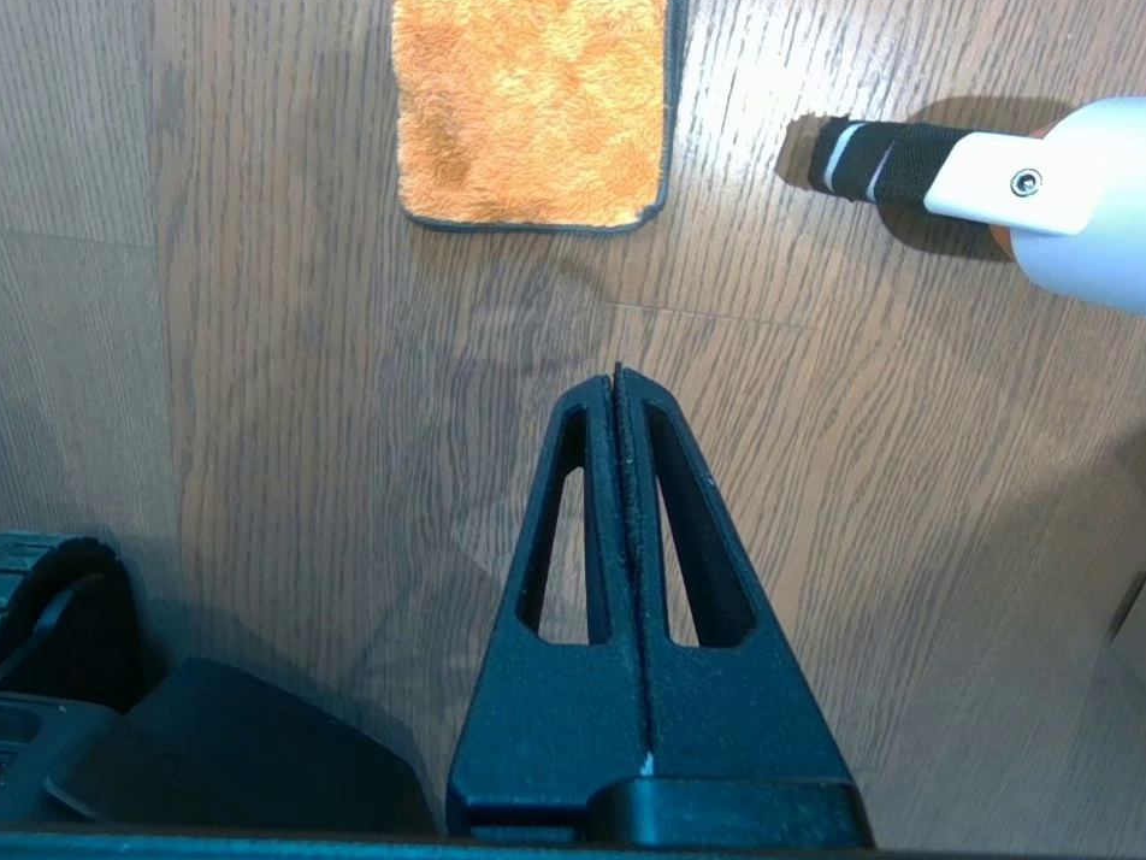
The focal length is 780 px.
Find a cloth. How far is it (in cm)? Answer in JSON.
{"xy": [530, 106], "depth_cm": 37.7}
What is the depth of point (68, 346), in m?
0.45
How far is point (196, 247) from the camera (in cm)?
42.2
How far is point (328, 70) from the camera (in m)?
0.38
